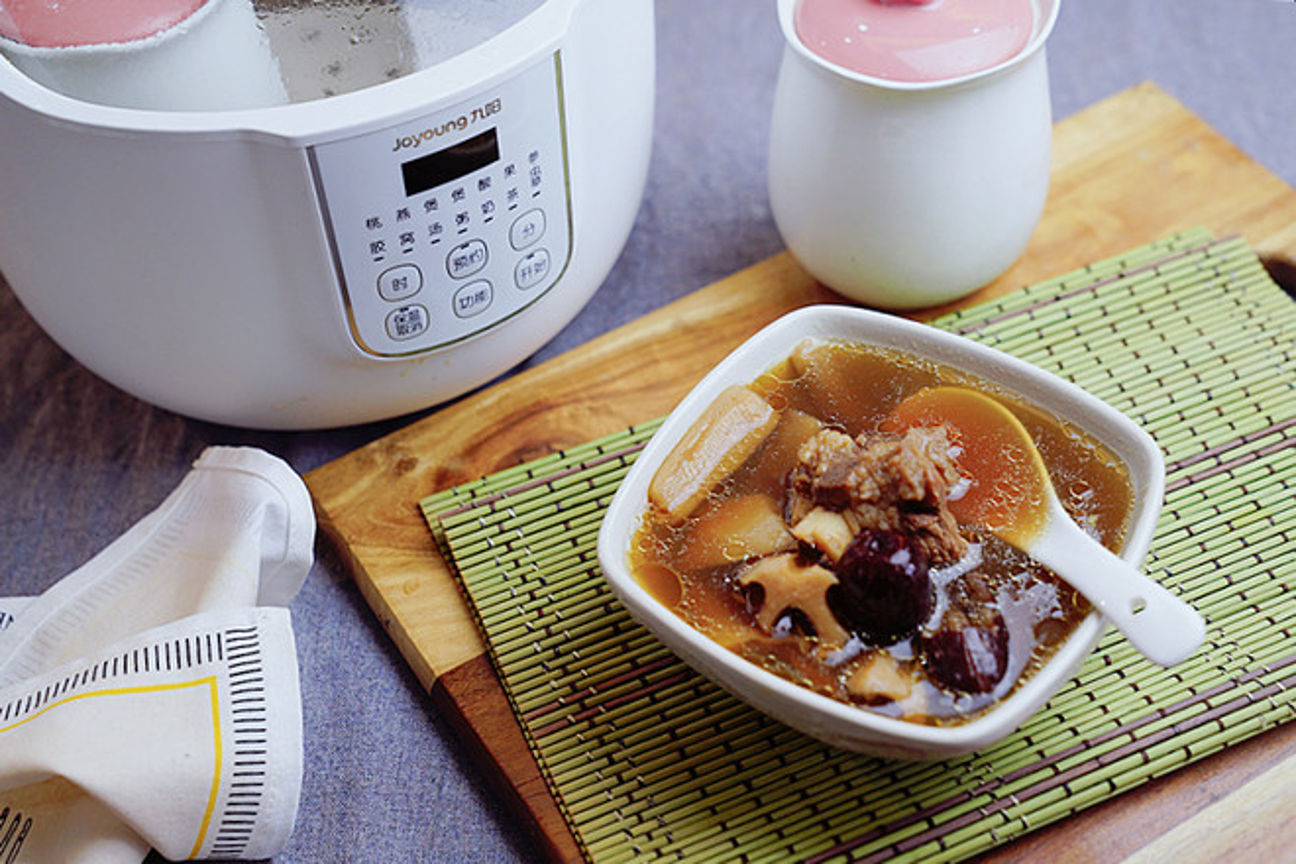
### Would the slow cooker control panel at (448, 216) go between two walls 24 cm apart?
Yes.

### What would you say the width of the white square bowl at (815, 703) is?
17 cm.

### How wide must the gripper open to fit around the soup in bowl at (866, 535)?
16 cm.

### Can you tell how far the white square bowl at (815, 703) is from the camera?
58 cm.

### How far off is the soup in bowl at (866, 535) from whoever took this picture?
60 cm.

